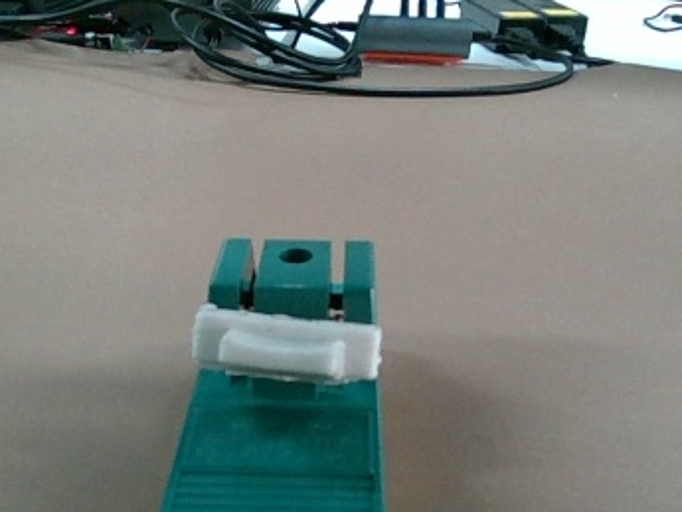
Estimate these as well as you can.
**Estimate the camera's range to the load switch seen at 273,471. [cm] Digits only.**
15

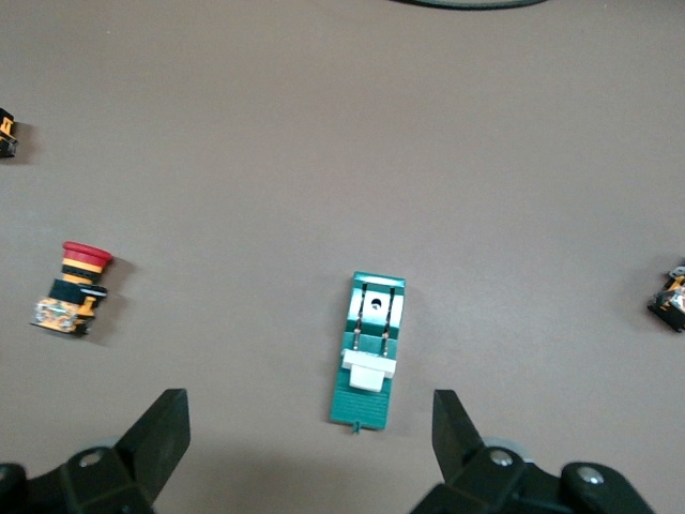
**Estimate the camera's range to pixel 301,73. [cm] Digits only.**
43

